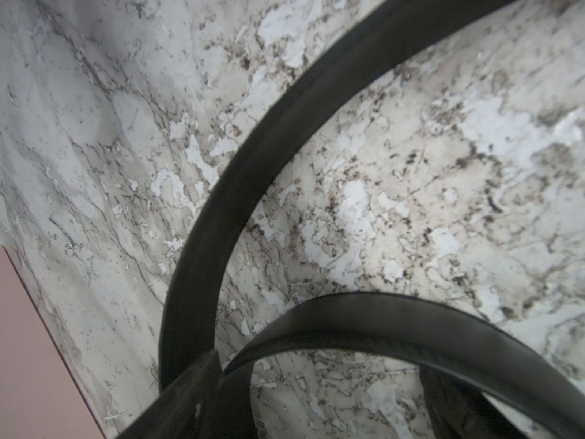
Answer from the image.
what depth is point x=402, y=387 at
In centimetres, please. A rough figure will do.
10 cm or so.
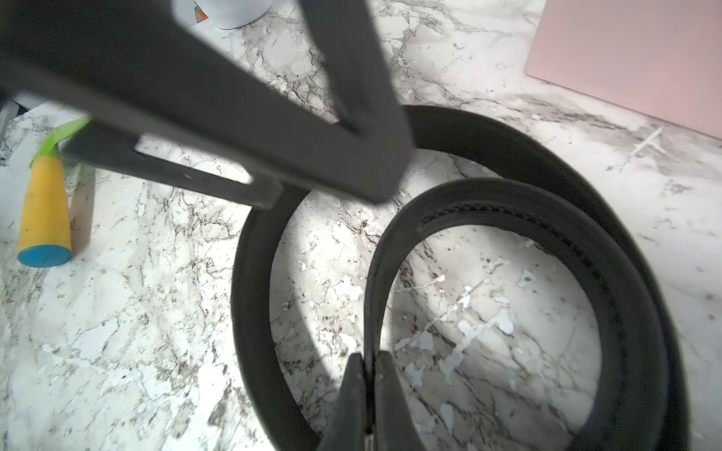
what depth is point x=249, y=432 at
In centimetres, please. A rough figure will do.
12 cm or so.
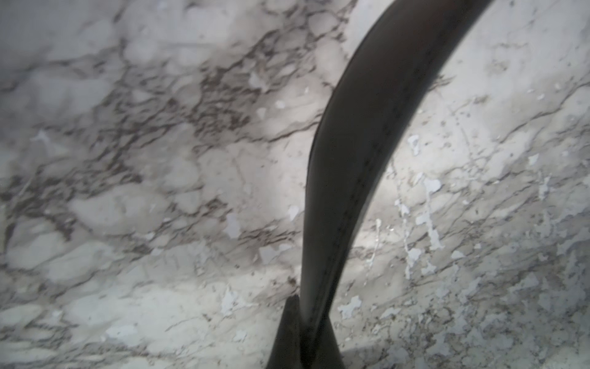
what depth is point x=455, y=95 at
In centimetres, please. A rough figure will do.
10 cm or so.
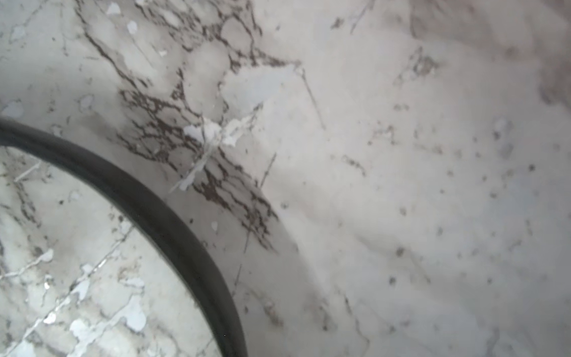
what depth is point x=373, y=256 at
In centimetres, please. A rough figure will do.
12 cm or so.
